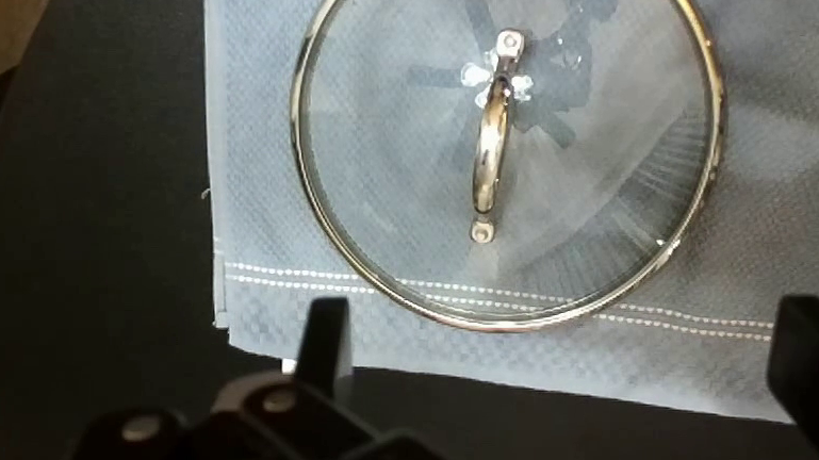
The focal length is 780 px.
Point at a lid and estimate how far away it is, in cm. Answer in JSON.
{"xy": [506, 89], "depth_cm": 40.1}
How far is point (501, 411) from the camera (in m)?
0.536
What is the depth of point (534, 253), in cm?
48.8
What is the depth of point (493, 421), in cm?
53.9
